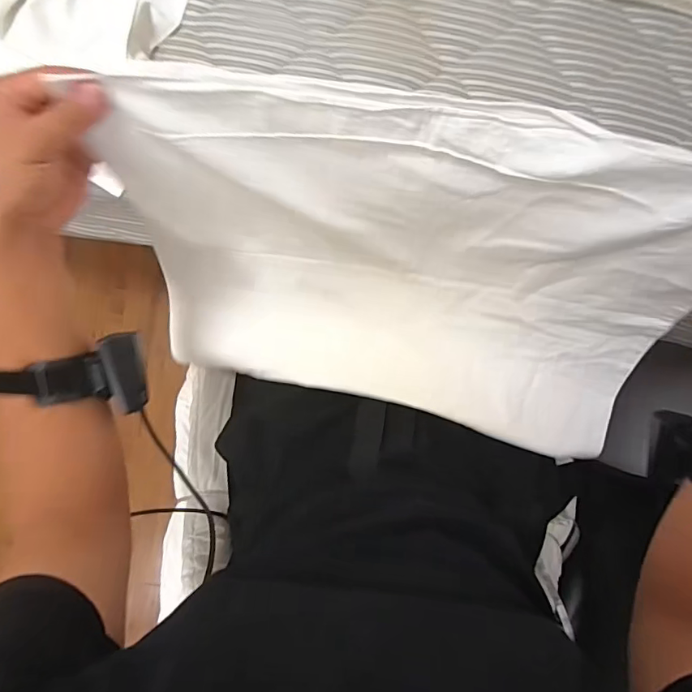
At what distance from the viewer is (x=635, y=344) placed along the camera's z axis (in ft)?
1.604

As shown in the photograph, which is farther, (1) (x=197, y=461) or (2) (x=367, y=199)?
(1) (x=197, y=461)

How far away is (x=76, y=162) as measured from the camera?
381mm

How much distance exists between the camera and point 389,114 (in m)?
0.378

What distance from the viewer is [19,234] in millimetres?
374

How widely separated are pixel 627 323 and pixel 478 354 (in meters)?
0.152

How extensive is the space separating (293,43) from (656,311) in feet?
1.542

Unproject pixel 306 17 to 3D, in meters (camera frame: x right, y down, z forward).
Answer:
(-0.040, -0.352, 0.548)

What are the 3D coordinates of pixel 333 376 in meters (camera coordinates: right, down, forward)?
(-0.012, 0.039, 0.541)

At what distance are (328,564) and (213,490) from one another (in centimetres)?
29.3

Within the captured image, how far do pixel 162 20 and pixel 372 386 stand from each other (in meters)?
0.450

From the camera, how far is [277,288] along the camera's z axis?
53.7 cm

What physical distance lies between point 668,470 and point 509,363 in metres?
0.188

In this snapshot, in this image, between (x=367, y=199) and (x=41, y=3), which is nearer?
(x=367, y=199)

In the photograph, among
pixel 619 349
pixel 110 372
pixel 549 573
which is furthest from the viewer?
pixel 549 573

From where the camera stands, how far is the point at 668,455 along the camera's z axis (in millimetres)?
440

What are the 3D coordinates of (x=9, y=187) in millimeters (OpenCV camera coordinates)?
(-236, -109, 357)

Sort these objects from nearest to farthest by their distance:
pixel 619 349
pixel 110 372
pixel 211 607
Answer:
pixel 211 607 → pixel 110 372 → pixel 619 349

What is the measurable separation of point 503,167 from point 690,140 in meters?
0.297

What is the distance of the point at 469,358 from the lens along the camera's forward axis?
0.525m

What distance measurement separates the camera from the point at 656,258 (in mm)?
396

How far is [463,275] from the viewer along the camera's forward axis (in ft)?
1.682

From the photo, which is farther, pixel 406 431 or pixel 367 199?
pixel 406 431
